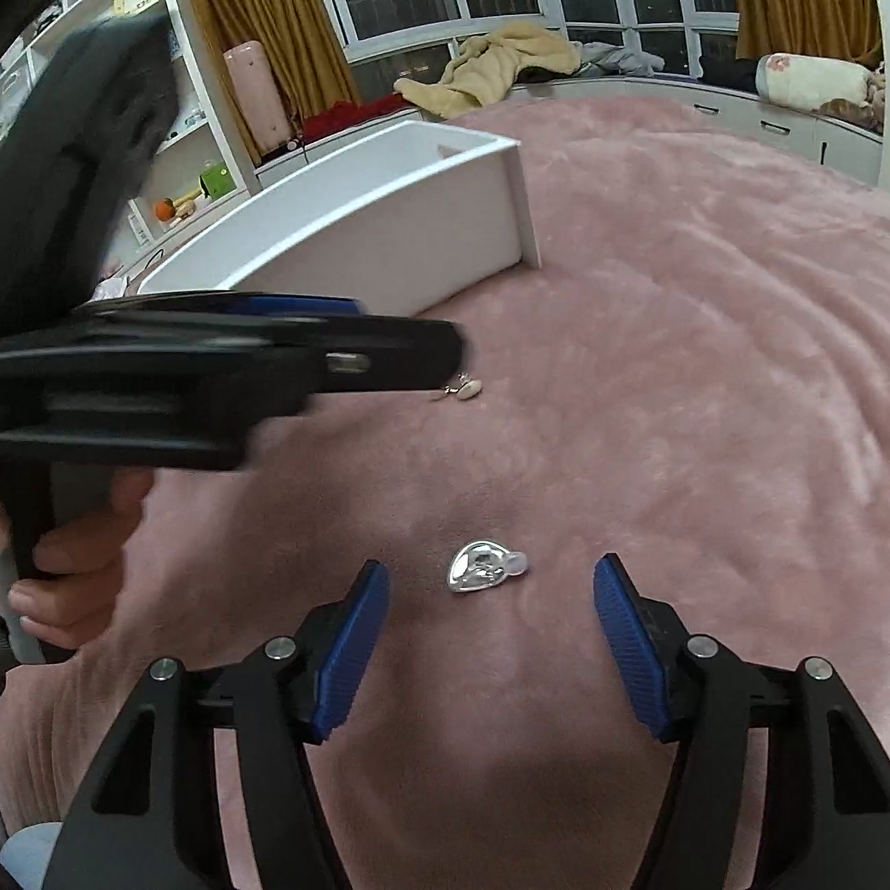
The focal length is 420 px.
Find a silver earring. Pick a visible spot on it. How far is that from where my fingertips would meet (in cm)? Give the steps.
Where the fingertips would meet: pixel (497, 571), depth ≈ 12.9 cm
Silver earring: pixel (485, 567), depth ≈ 15.1 cm
Ahead = object depth - fingertip depth = 15.1 - 12.9 = 2.2 cm
Right of the fingertips ≈ -0.4 cm
Down from the fingertips ≈ 0.5 cm
Straight-line distance = √(ahead² + right² + down²) = √(2.2² + (-0.4)² + 0.5²) = 2.3 cm
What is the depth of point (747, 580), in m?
0.122
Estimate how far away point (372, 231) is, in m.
0.210
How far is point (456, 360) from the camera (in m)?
0.106
